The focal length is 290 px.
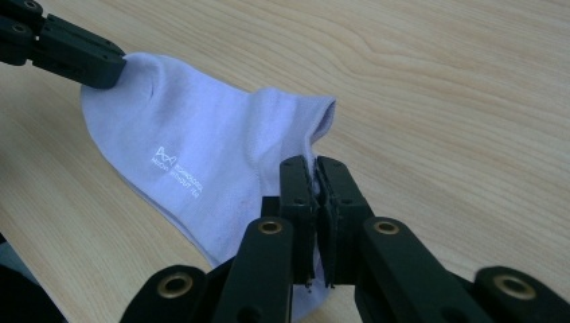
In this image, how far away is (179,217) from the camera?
0.160m

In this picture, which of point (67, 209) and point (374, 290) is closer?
point (374, 290)

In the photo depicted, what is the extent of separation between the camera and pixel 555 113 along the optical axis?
17.1cm

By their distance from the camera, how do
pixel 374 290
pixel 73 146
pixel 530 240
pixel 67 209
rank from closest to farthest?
1. pixel 374 290
2. pixel 530 240
3. pixel 67 209
4. pixel 73 146

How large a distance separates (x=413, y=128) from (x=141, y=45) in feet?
0.739

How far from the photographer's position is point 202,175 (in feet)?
0.543

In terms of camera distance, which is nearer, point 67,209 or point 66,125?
point 67,209

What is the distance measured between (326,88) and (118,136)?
138mm

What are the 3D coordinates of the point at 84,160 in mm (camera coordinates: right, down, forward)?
(-138, 0, 200)

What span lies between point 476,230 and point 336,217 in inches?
4.45

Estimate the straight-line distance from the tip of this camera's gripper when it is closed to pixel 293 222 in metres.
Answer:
0.036

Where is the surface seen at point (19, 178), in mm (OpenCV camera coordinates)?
(-183, 12, 200)

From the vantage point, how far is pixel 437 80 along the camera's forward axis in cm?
19.2

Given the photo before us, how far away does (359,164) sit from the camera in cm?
17.2

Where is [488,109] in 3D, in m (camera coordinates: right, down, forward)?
(0.125, -0.031, 0.177)

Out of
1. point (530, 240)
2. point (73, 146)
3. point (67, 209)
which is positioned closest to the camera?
point (530, 240)

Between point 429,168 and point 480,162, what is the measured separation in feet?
0.093

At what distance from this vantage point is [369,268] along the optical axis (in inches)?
2.76

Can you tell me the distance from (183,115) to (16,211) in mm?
127

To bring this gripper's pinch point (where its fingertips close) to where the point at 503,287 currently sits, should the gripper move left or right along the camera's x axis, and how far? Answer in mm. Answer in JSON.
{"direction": "right", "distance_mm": 32}

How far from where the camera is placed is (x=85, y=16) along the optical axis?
0.276m

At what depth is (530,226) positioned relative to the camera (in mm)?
146

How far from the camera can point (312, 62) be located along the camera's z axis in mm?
213

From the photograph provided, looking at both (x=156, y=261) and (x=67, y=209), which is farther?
(x=67, y=209)

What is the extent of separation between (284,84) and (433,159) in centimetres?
10.9

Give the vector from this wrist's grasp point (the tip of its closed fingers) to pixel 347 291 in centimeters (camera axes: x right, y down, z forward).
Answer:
(2.1, 5.5, 2.5)

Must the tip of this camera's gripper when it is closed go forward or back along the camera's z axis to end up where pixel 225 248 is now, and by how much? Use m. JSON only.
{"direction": "forward", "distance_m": 0.021}
